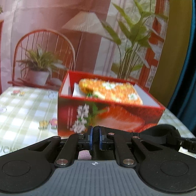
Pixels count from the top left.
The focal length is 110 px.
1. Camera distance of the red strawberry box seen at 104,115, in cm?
27.3 cm.
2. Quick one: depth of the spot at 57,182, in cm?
I'd say 4.1 cm.
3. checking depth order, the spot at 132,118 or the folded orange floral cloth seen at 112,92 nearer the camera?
I'd say the spot at 132,118.
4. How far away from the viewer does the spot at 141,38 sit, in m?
I'd estimate 0.548 m.
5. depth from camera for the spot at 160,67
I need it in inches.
25.2 in from the camera.
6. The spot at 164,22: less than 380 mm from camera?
No
